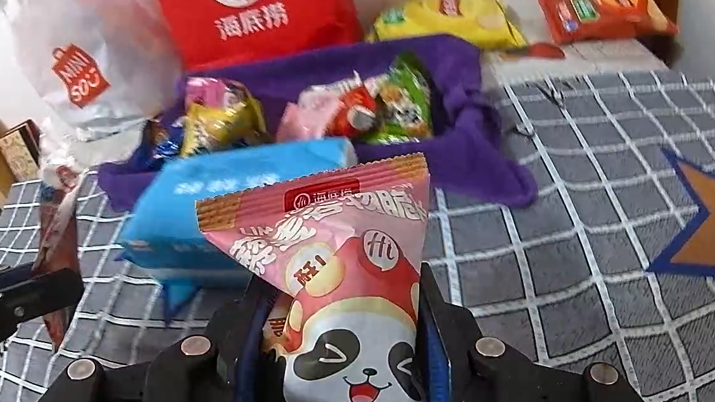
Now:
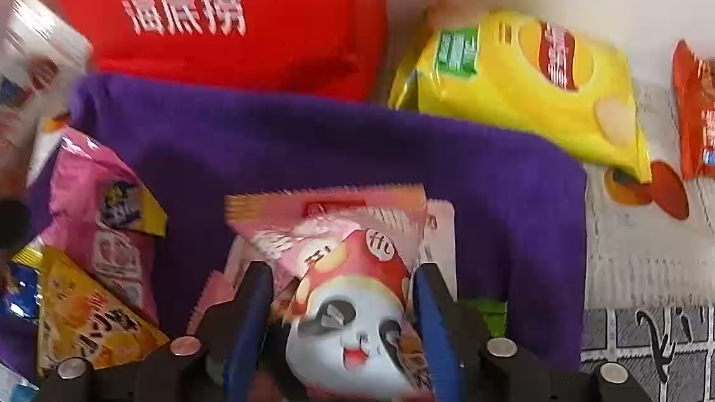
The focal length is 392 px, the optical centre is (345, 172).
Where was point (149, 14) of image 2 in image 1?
[232, 26]
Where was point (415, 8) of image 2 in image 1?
[372, 8]
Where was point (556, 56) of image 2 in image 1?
[449, 5]
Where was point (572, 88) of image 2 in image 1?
[460, 15]
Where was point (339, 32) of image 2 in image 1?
[332, 11]
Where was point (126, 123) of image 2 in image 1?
hidden
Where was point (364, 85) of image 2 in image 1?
[350, 41]
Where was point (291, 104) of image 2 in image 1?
[315, 54]
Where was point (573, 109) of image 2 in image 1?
[463, 23]
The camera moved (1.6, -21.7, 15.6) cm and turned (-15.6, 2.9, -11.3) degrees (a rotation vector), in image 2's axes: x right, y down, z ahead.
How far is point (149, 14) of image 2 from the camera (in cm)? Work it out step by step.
In image 1: (232, 26)
Lens distortion: too large to triangulate
Estimated depth ≈ 21.7 cm
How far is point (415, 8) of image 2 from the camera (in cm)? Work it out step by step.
In image 1: (372, 8)
Lens distortion: too large to triangulate
Estimated depth ≈ 29.3 cm
